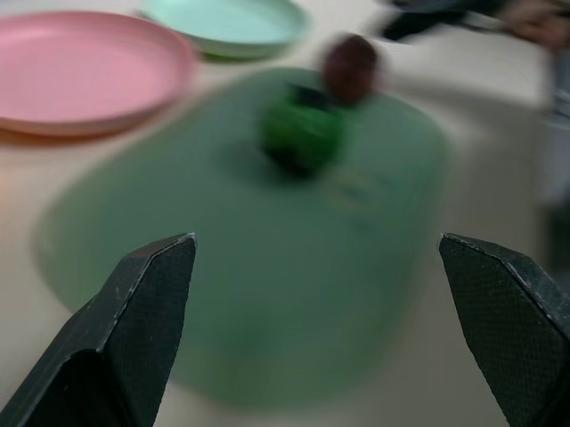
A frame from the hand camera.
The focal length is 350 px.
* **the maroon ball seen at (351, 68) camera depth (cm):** 29
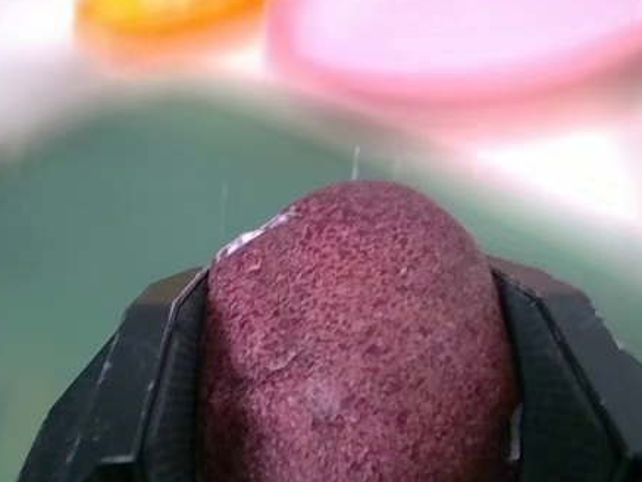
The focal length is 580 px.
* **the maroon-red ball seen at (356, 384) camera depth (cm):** 7
